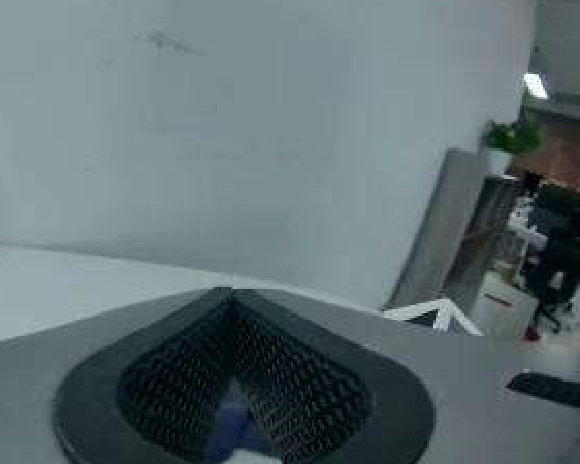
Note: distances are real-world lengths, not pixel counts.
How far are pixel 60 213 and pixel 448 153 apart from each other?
1112 mm

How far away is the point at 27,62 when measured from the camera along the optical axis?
9.53 inches

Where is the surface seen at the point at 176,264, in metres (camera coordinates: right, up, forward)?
(-0.191, -0.063, 0.525)

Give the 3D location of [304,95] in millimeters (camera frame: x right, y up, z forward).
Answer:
(32, 240, 526)

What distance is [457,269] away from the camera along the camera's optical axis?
152.4 centimetres

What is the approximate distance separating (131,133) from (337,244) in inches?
22.73

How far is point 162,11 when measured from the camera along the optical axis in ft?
1.010

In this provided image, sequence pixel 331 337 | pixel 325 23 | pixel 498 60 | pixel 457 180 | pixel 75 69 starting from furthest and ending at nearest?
pixel 498 60, pixel 457 180, pixel 325 23, pixel 75 69, pixel 331 337

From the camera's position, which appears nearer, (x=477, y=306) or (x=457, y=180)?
(x=457, y=180)

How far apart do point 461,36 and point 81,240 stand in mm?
1130

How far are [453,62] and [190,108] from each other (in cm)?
85.2

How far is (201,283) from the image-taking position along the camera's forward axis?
1.497 feet

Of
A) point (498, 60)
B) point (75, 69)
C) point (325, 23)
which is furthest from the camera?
point (498, 60)

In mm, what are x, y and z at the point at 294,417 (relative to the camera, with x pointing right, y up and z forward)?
(3, -52, 87)

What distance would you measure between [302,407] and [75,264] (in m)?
0.406

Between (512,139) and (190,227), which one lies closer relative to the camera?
(190,227)

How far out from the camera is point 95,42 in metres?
0.279

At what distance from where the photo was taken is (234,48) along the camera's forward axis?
0.398 meters

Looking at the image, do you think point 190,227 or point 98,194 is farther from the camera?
point 190,227

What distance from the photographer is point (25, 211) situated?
328 mm

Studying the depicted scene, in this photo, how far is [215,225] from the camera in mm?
540

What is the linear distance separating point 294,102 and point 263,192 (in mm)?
175

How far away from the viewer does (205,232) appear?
532 mm
